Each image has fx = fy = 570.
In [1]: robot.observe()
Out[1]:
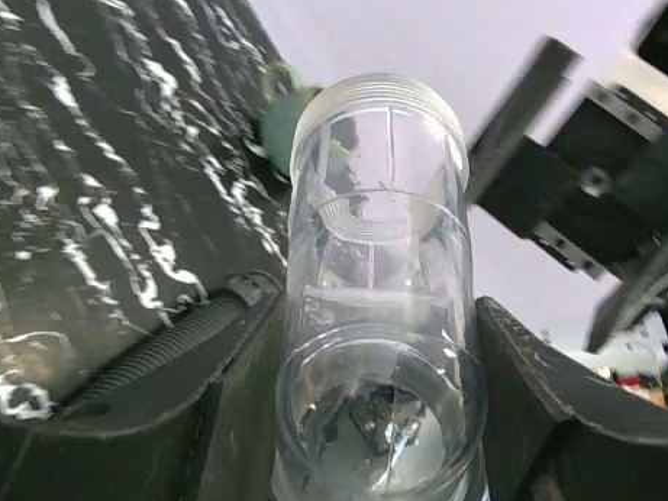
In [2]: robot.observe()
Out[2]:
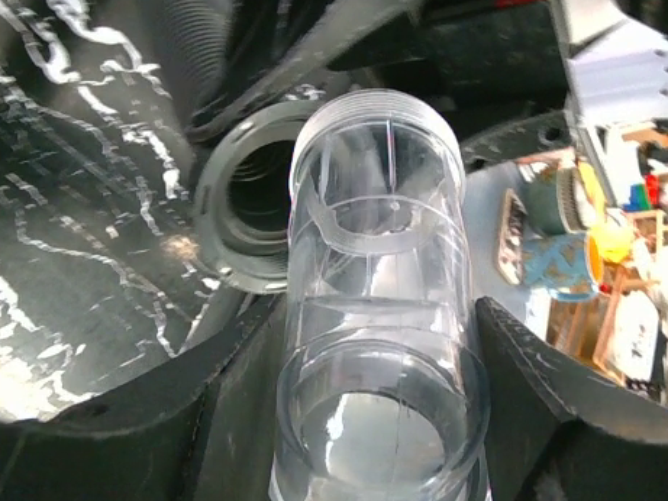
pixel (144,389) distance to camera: 8.7 cm
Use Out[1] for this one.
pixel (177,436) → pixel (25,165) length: 43.5 cm
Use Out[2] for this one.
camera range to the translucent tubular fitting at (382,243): 12.9 cm
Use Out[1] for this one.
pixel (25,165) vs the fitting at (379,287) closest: The fitting at (379,287)
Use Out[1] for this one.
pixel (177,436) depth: 6.5 cm
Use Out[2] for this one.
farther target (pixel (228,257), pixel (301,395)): Pixel (228,257)
